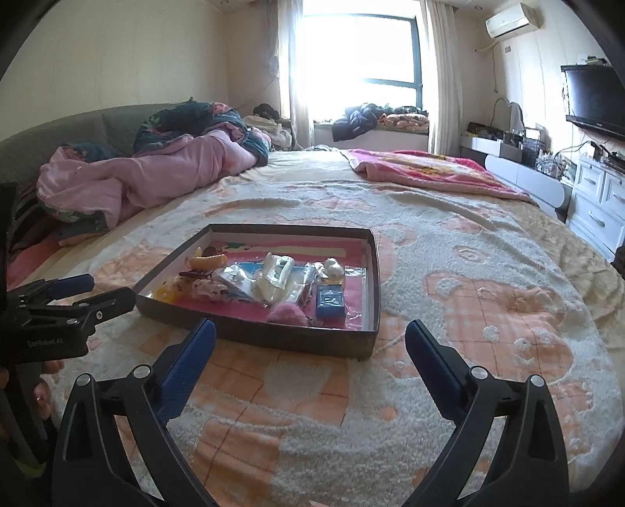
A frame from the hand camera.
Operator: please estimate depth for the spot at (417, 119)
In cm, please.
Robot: Somewhere near 231.4 cm.
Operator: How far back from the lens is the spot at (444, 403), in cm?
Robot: 6.3 cm.
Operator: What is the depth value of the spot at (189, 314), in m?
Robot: Maybe 0.226 m.
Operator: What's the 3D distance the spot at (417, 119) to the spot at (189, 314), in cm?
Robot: Close to 303.4 cm.
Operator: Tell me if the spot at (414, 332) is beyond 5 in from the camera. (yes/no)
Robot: no
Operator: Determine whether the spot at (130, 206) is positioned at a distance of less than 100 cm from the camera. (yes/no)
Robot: yes
